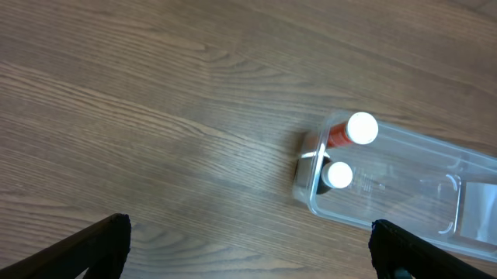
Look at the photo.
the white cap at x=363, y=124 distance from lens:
10.5 inches
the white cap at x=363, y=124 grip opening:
1.3 inches
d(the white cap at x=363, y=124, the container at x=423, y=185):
10.1 inches
